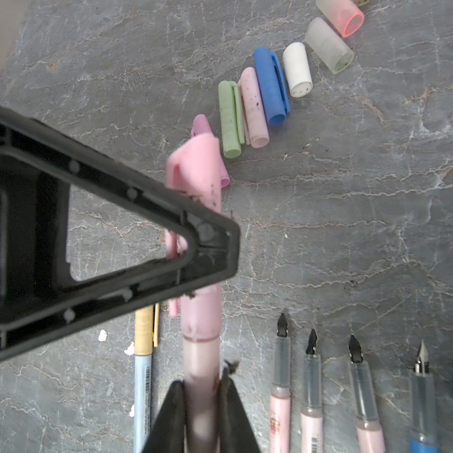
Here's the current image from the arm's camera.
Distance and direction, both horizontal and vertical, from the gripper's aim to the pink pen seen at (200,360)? Adjust 0.0 in right and 0.8 in up.
